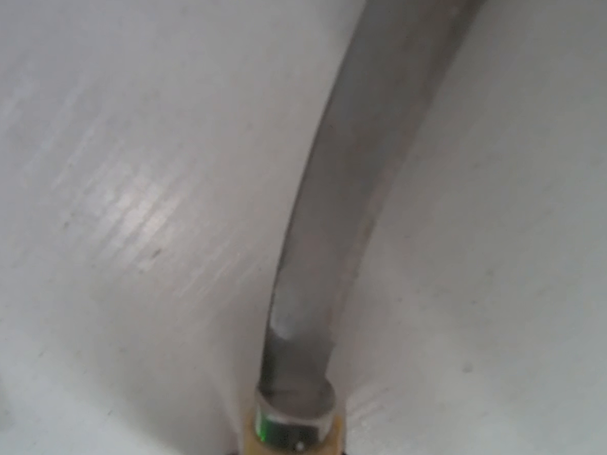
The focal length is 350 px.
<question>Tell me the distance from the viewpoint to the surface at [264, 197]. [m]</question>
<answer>0.066</answer>
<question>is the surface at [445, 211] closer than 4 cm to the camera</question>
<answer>no</answer>
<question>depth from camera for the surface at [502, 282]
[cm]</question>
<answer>7.8</answer>
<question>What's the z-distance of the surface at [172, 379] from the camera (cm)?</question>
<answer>7.8</answer>
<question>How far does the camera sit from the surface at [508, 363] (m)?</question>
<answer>0.085</answer>
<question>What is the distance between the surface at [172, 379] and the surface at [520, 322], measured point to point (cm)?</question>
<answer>8.1</answer>
